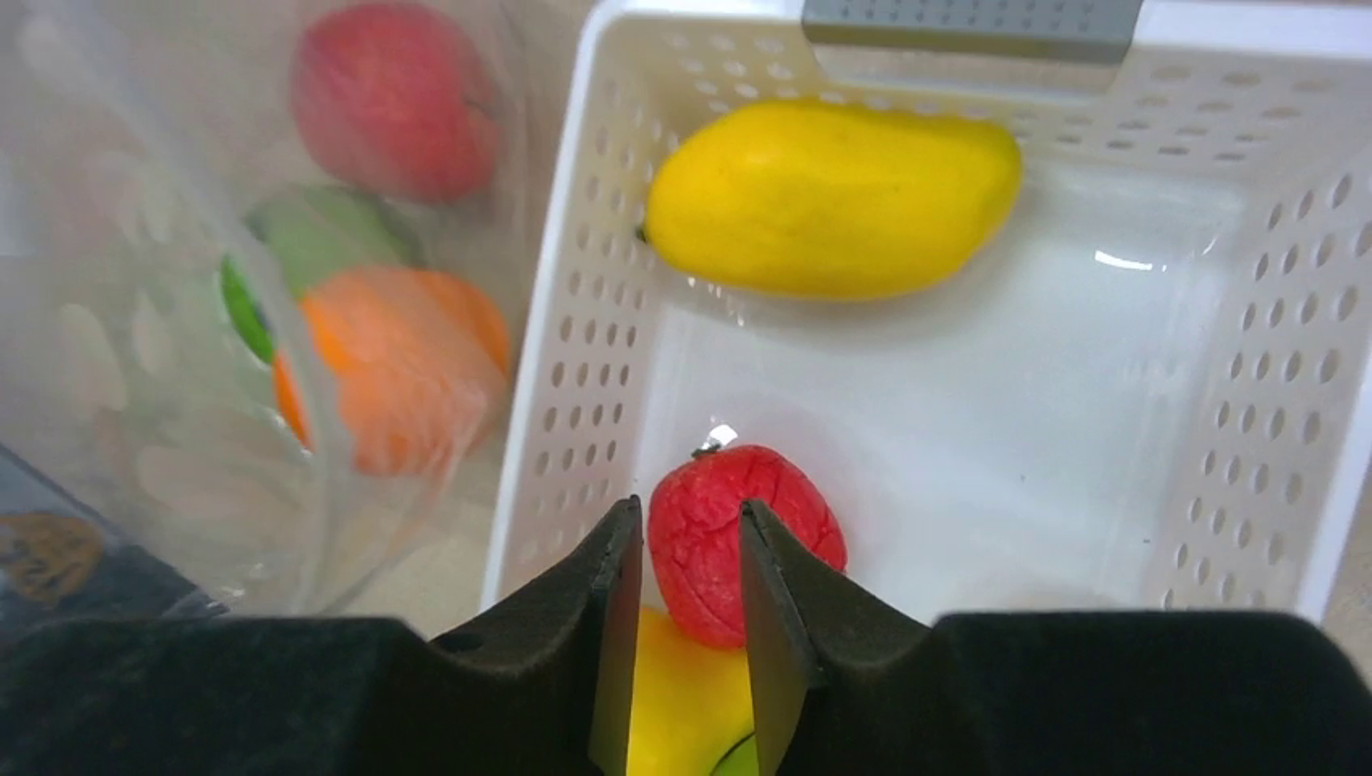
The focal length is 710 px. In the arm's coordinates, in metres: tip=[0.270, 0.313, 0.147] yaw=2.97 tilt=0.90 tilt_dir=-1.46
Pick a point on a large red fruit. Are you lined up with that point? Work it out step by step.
Large red fruit: pixel (745, 472)
Going straight down, the gripper lands at: (779, 487)
Gap right in the image ≈ -0.010 m
Gap up in the image ≈ 0.005 m
Image right, in the arm's axes = (cos(yaw), sin(yaw)) = (cos(2.97), sin(2.97)) = (-0.985, 0.171)
Image up, in the arm's axes = (-sin(yaw), cos(yaw)) = (-0.171, -0.985)
Move = gap right × image right + gap up × image up = -0.010 × (-0.985, 0.171) + 0.005 × (-0.171, -0.985) = (0.009, -0.007) m
Target = tip + move = (0.270, 0.313) + (0.009, -0.007) = (0.279, 0.306) m
Distance to move = √(0.009² + (-0.007)²) = 0.011 m
Lined up (within 0.02 m)? 0.011 < 0.02, so yes
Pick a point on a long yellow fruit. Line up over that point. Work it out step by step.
Long yellow fruit: pixel (821, 201)
Going straight down, the gripper lands at: (779, 487)
Gap right in the image ≈ 0.016 m
Gap up in the image ≈ 0.088 m
Image right, in the arm's axes = (cos(yaw), sin(yaw)) = (cos(2.97), sin(2.97)) = (-0.985, 0.171)
Image up, in the arm's axes = (-sin(yaw), cos(yaw)) = (-0.171, -0.985)
Move = gap right × image right + gap up × image up = 0.016 × (-0.985, 0.171) + 0.088 × (-0.171, -0.985) = (-0.031, -0.084) m
Target = tip + move = (0.270, 0.313) + (-0.031, -0.084) = (0.239, 0.229) m
Distance to move = √((-0.031)² + (-0.084)²) = 0.090 m
Already lined up (within 0.02 m)? 0.090 ≥ 0.02, so no
